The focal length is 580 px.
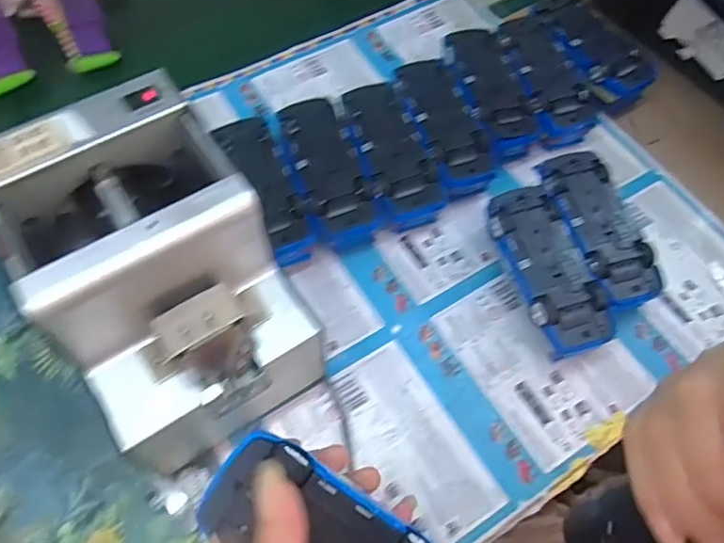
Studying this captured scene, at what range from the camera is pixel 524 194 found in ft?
1.44

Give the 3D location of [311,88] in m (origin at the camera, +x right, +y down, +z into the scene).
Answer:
(-0.047, -0.172, 0.548)

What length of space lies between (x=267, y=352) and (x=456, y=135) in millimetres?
246

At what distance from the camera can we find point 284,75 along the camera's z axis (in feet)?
1.81

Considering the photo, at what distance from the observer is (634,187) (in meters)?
0.51

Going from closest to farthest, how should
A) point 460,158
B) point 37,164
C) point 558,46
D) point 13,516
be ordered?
point 37,164 → point 13,516 → point 460,158 → point 558,46

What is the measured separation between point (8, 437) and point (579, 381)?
38.7 cm

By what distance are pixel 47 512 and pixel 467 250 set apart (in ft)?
1.11

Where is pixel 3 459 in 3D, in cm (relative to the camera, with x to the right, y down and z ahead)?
(-22.9, 12.0, 37.6)

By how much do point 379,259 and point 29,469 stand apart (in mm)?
275

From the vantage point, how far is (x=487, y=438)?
1.276 feet

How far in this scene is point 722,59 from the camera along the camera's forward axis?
0.52 m

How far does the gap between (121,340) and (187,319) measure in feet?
0.15

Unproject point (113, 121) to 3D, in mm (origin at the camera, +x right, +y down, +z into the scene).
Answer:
(-138, -84, 327)

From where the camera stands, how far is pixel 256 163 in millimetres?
453

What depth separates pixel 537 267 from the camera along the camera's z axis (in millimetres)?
410

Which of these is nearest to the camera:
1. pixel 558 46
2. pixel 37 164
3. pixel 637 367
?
pixel 37 164

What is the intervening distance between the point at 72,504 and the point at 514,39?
49.8 cm

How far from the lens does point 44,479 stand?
0.37m

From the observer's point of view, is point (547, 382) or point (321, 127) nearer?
point (547, 382)

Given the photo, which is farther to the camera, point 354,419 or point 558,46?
point 558,46

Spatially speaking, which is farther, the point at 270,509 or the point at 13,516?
the point at 13,516

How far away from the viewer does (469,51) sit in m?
0.52
